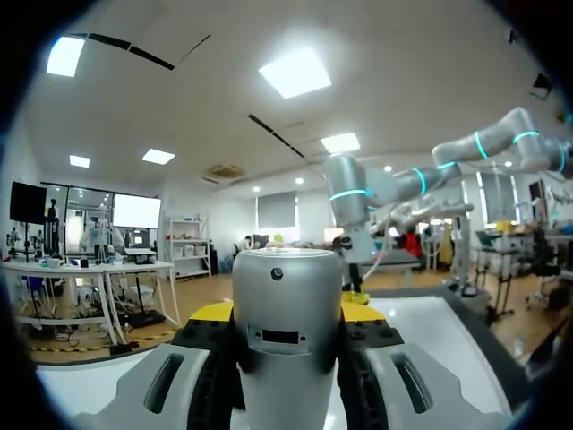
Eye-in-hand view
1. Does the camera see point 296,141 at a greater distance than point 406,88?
yes
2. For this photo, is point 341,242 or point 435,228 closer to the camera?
point 341,242
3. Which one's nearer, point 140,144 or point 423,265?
point 140,144
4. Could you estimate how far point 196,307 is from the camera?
~2.29 m
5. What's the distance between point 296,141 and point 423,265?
~4.07 m
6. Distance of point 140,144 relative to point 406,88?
~4.15 m
